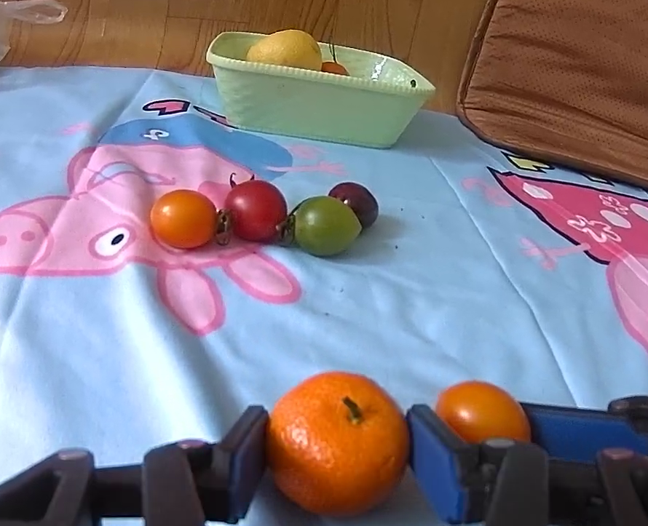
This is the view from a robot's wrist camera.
Q1. Distance of the green basket located at (310, 101) from the lens?
A1. 37.7 cm or so.

Q2. is the camera less than 30 cm away from the mandarin located at (338, 442)
Return a boolean.
A2. True

Q3. Distance between the green basket located at (310, 101) and the mandarin located at (338, 442) please
A3. About 29.3 cm apart.

Q4. how far away is point (65, 309) from the camera in this shot
A4. Around 19.8 cm.

Q5. If you measured straight from point (636, 27) to point (65, 309) with a ruler, what would you get?
A5. That's roughly 66.9 cm.

Q6. Need depth of point (277, 345) from the camera.
A6. Around 20.9 cm.

